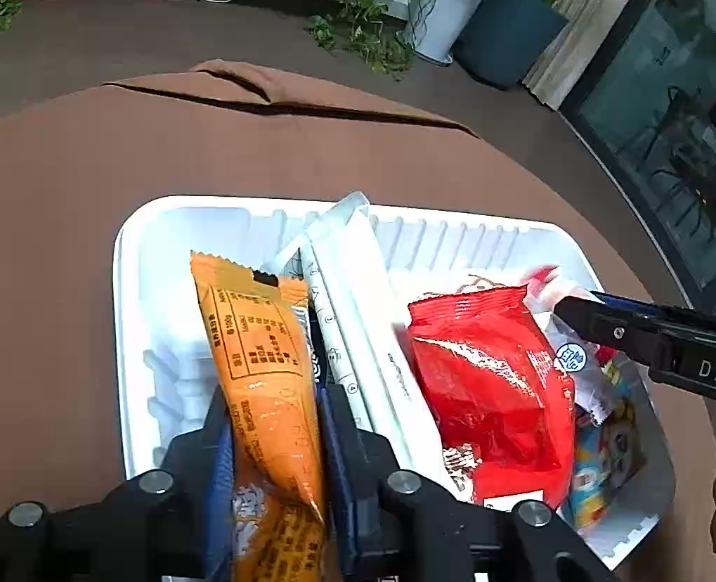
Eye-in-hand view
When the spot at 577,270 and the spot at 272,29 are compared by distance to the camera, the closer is the spot at 577,270.
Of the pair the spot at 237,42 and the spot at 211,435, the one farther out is the spot at 237,42.
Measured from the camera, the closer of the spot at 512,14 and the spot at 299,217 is the spot at 299,217.
